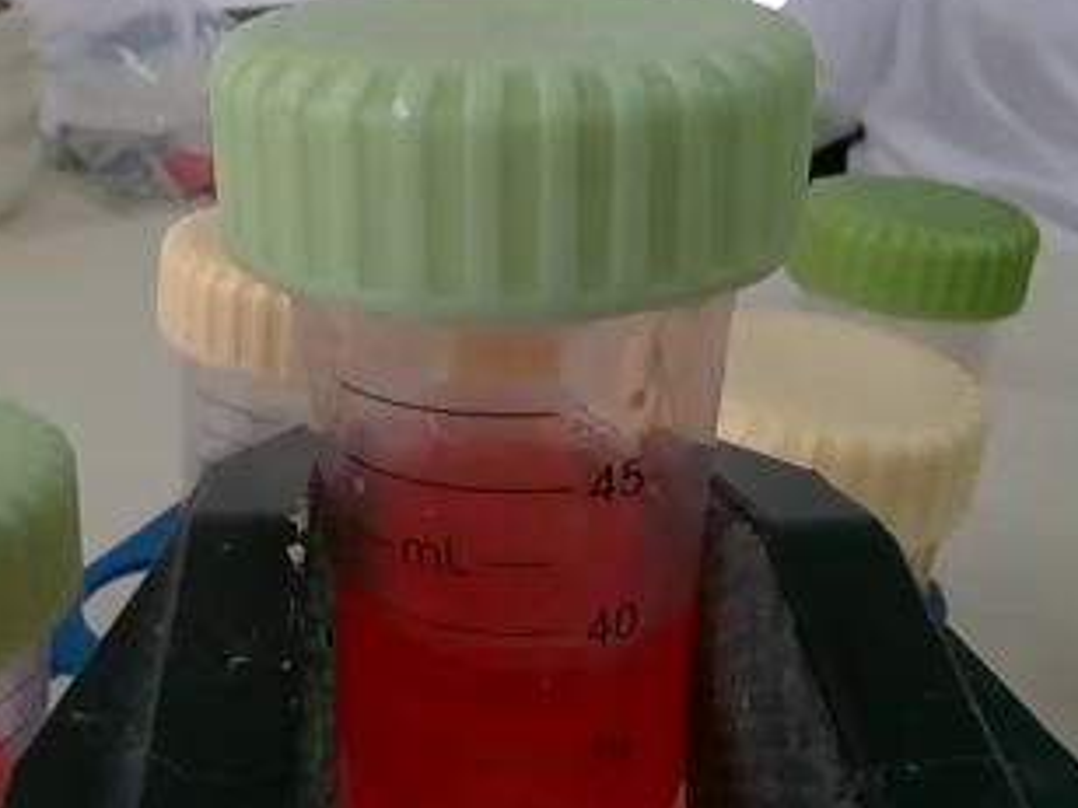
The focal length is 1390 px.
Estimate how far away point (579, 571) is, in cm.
8.0
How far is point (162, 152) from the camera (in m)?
0.60
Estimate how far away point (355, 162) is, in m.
0.07
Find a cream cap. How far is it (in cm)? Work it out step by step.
Location: (229, 323)
Opposite edges: (165, 241), (279, 384)
Apparent span = sqrt((279 - 165)^2 + (384 - 241)^2) = 183 px
Actual span: about 2.2 cm
Distance from the camera = focal length * actual span / apparent span = 1390 * 2.2 / 183 = 16.7 cm
